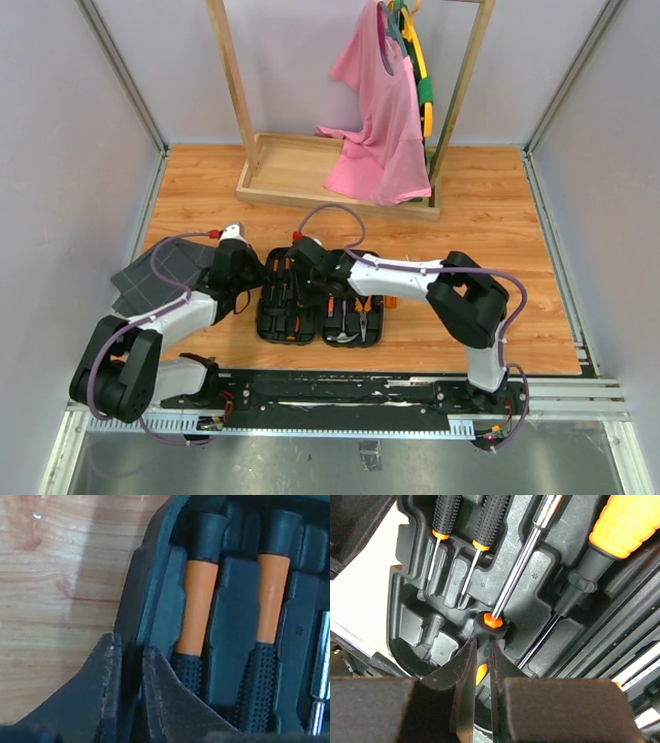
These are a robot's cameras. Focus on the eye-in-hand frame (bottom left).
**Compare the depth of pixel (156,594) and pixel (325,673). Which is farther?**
pixel (325,673)

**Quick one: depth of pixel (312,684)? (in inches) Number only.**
7.5

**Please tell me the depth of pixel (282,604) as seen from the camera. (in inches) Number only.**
7.2

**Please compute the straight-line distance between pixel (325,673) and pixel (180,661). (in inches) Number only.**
2.4

